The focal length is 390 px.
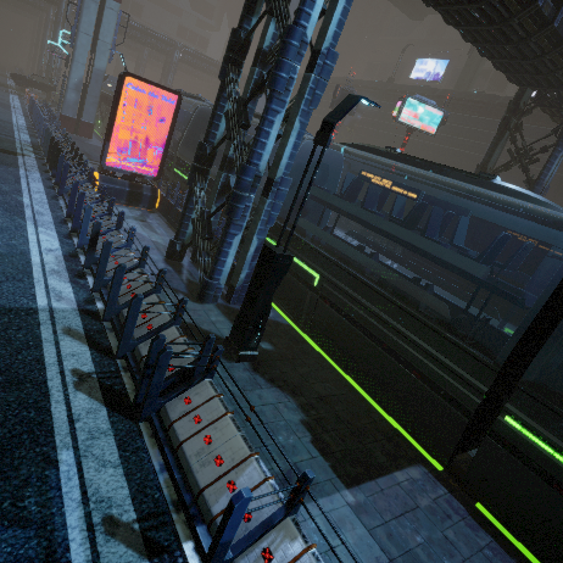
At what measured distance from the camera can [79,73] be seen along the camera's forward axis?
24.8 metres

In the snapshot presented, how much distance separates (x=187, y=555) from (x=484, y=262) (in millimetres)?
6967

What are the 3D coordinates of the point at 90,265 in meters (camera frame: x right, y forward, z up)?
(-4.70, 9.36, 0.43)

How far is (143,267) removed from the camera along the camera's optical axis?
8848 mm

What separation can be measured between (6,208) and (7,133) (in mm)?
12460

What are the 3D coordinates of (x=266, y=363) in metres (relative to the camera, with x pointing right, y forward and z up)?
(-0.36, 8.57, -1.75)

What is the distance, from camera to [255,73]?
1043cm

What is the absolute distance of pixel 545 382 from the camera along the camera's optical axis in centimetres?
705

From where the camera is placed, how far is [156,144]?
20710 mm

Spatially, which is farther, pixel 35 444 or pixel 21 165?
pixel 21 165

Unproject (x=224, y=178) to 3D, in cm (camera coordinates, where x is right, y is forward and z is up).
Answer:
(-173, 1146, 312)

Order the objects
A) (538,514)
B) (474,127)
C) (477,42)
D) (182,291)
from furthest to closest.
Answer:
(474,127), (477,42), (182,291), (538,514)

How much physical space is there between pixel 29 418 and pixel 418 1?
5132 cm

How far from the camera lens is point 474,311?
14.0 metres

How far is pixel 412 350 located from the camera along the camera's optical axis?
27.0 ft

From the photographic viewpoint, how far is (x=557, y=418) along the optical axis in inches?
248

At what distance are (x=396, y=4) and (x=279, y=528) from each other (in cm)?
5174

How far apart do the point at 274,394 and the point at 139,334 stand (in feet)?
9.20

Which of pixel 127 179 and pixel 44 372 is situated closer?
pixel 44 372

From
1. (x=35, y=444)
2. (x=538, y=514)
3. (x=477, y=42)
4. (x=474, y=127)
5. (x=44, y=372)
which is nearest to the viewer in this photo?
(x=35, y=444)

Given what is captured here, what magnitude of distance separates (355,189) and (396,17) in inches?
2479

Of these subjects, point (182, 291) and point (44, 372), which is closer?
point (44, 372)

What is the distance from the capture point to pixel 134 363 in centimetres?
664
